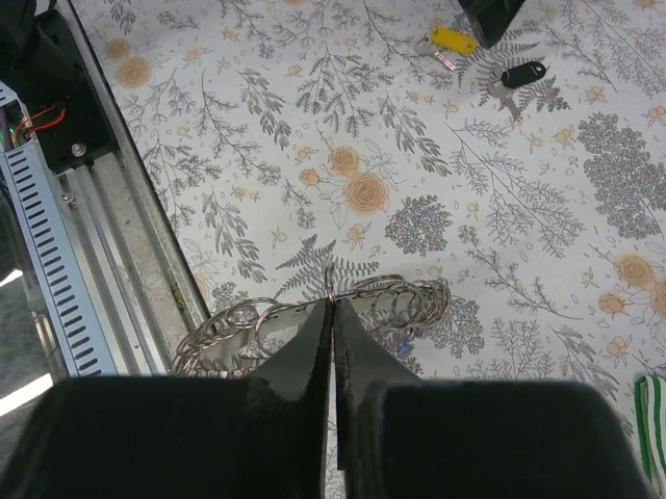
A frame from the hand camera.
### Estimate depth: the surface at [79, 232]. Answer in metres. Number only.
0.397

### The surface at [119, 322]: more than 0.83m from the lens or not?
no

### What's the straight distance from the surface at [90, 103] over to the surface at [538, 165]? Answer in metres. Number only.
0.459

### Looking at this photo, is the surface at [300, 25] farther from the camera than the surface at [455, 243]?
yes

